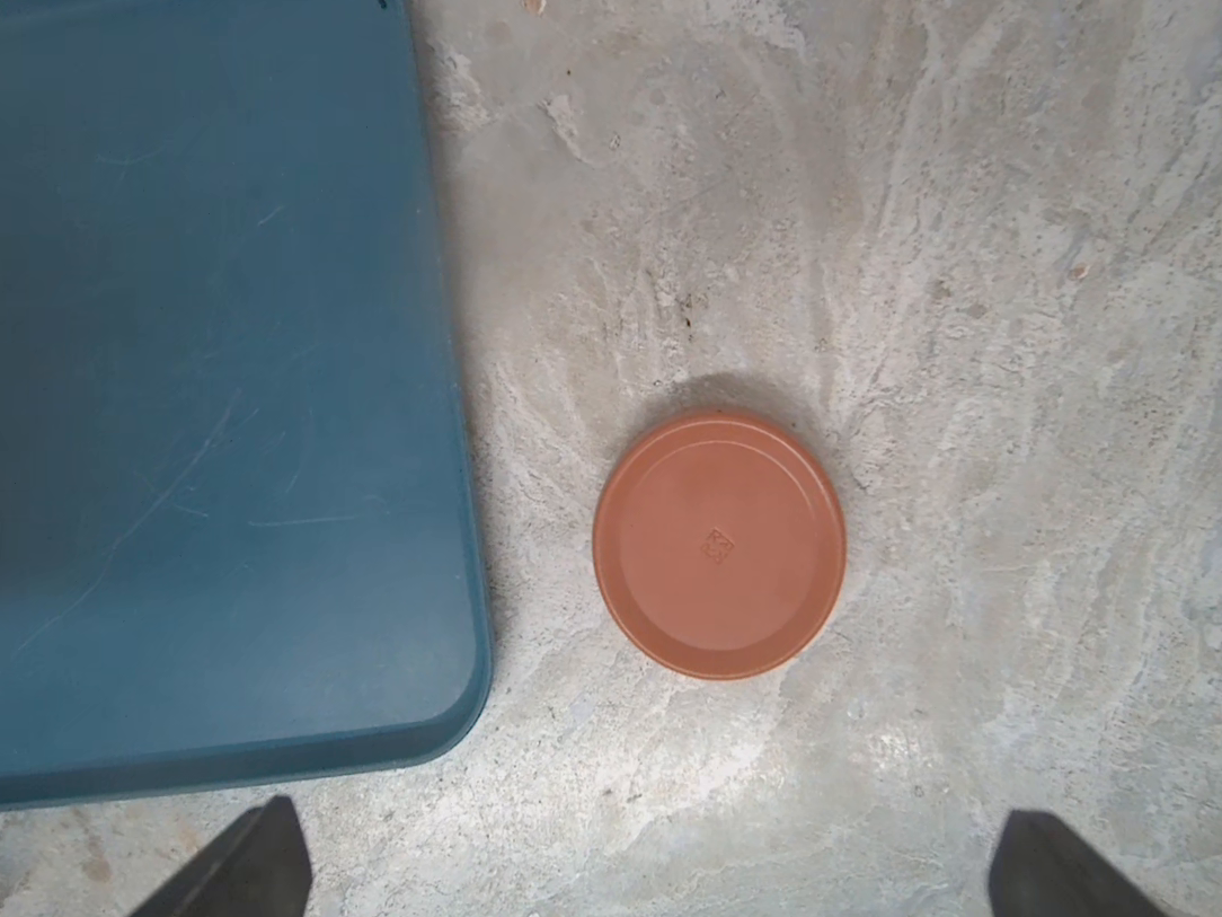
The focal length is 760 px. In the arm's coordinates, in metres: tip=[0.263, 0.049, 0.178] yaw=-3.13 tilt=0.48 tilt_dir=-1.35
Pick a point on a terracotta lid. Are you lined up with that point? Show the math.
Terracotta lid: pixel (719, 518)
Spot straight below the gripper: (699, 584)
Error right in the picture ≈ 0.006 m
Error up in the picture ≈ 0.020 m
Picture right, in the arm's axes = (cos(yaw), sin(yaw)) = (cos(-3.13), sin(-3.13)) = (-1.000, -0.012)
Picture up, in the arm's axes = (-sin(yaw), cos(yaw)) = (0.012, -1.000)
Move = error right × picture right + error up × picture up = 0.006 × (-1.000, -0.012) + 0.020 × (0.012, -1.000) = (-0.006, -0.020) m
Target = tip + move = (0.263, 0.049) + (-0.006, -0.020) = (0.257, 0.029) m
Distance to move = √((-0.006)² + (-0.020)²) = 0.021 m
Lined up (within 0.02 m)? 0.021 ≥ 0.02, so no
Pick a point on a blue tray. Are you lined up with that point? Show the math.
Blue tray: pixel (20, 273)
Spot straight below the gripper: (699, 584)
Error right in the picture ≈ -0.248 m
Error up in the picture ≈ 0.098 m
Picture right, in the arm's axes = (cos(yaw), sin(yaw)) = (cos(-3.13), sin(-3.13)) = (-1.000, -0.012)
Picture up, in the arm's axes = (-sin(yaw), cos(yaw)) = (0.012, -1.000)
Move = error right × picture right + error up × picture up = -0.248 × (-1.000, -0.012) + 0.098 × (0.012, -1.000) = (0.249, -0.095) m
Target = tip + move = (0.263, 0.049) + (0.249, -0.095) = (0.512, -0.046) m
Distance to move = √(0.249² + (-0.095)²) = 0.267 m
Lined up (within 0.02 m)? 0.267 ≥ 0.02, so no
